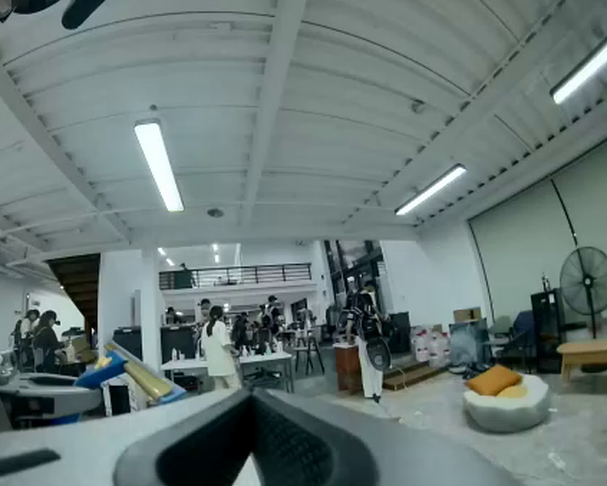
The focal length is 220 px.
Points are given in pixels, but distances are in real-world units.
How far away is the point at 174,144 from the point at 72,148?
99.8cm

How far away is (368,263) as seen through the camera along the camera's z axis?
644.7 centimetres

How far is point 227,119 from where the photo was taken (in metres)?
1.72

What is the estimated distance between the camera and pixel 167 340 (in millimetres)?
2630

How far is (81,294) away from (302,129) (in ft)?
16.78

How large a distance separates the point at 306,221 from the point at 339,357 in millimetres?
2345

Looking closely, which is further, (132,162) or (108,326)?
(108,326)

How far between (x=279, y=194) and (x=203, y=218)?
122.1cm

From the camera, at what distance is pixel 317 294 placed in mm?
6092

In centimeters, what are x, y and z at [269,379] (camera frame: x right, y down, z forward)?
(-45.4, 202.9, 280.7)

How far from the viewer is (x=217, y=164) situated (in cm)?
218.0

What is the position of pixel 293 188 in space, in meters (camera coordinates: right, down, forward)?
(-0.121, -0.719, 2.898)

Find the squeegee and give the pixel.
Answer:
(141,376)

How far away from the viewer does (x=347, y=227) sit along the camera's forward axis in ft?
13.98

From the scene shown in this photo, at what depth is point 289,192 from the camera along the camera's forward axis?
9.767 ft

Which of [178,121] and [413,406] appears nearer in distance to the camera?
[178,121]

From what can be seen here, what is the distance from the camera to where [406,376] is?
3.01 metres

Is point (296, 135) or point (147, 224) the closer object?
point (296, 135)
